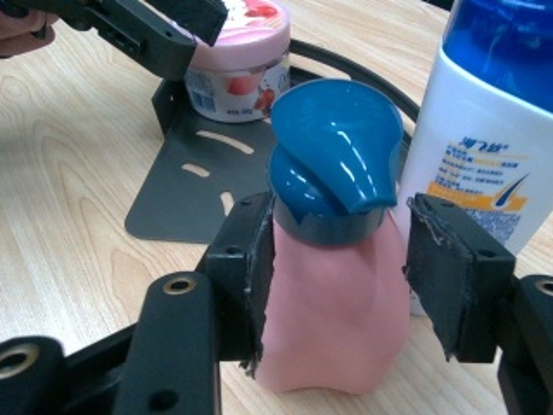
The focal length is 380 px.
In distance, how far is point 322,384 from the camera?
0.559 ft

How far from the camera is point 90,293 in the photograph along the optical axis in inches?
9.03

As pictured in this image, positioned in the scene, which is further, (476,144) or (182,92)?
(182,92)

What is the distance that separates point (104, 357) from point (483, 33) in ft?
0.382

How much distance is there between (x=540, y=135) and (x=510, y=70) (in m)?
0.024

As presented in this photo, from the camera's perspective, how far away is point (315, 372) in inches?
6.36

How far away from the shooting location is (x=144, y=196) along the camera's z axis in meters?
0.277

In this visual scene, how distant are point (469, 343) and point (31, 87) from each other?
1.437 feet

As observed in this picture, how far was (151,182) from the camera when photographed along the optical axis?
0.937 feet

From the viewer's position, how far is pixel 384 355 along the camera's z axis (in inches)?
5.95

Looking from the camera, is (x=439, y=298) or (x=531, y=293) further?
(x=439, y=298)

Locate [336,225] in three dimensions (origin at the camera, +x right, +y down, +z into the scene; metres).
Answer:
(0.014, 0.004, 0.089)

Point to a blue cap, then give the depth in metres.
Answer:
[337,147], 0.073 metres

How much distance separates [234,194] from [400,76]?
0.218 metres

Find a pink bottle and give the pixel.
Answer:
(329, 312)

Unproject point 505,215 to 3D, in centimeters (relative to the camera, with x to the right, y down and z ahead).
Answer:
(8.7, 0.3, 13.5)

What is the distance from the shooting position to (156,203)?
272 millimetres

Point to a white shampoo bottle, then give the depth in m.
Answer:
[500,156], 0.115 m

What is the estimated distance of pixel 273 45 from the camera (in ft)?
0.941
